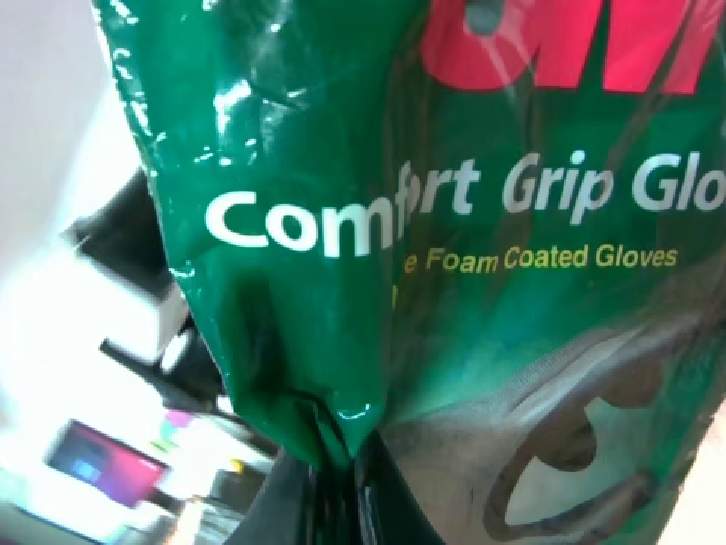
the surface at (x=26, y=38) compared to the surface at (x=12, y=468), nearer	the surface at (x=26, y=38)
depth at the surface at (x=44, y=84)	2.1m
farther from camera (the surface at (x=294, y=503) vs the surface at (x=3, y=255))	the surface at (x=3, y=255)
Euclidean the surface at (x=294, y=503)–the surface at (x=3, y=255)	2.9m
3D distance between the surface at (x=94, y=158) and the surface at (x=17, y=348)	1.2m
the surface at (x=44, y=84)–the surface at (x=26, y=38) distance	0.2m
